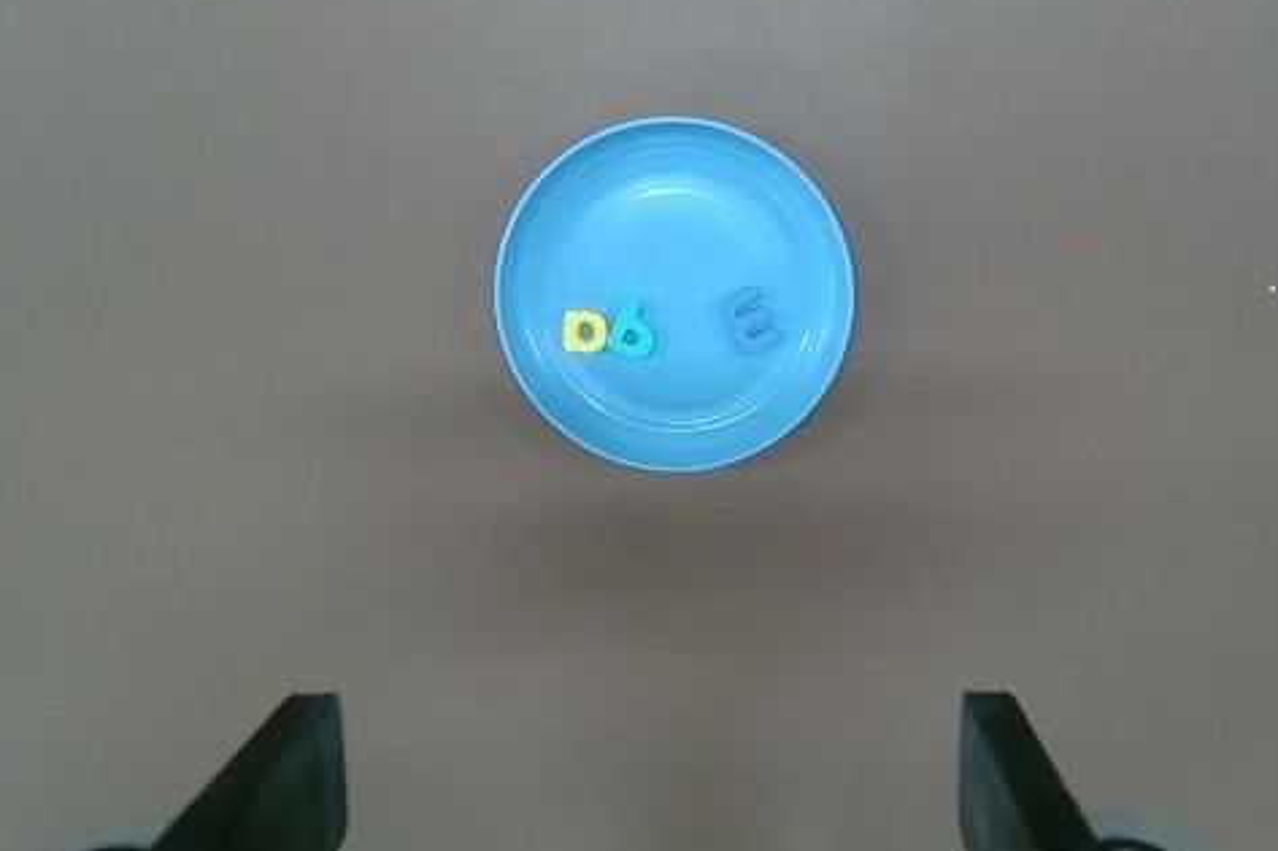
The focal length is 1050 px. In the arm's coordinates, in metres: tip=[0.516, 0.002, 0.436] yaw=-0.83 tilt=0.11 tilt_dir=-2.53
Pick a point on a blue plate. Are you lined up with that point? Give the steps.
Blue plate: pixel (674, 260)
Going straight down, the gripper lands at: (714, 278)
Offset right in the image ~ -0.022 m
Offset up in the image ~ 0.011 m
Image right, in the arm's axes = (cos(yaw), sin(yaw)) = (cos(-0.83), sin(-0.83)) = (0.675, -0.738)
Image up, in the arm's axes = (-sin(yaw), cos(yaw)) = (0.738, 0.675)
Move = offset right * image right + offset up * image up = -0.022 * (0.675, -0.738) + 0.011 * (0.738, 0.675) = (-0.007, 0.024) m
New position = tip + move = (0.516, 0.002) + (-0.007, 0.024) = (0.509, 0.026) m
Length of the move = sqrt((-0.007)**2 + 0.024**2) = 0.025 m
Lined up (within 0.02 m)? 0.025 >= 0.02, so no
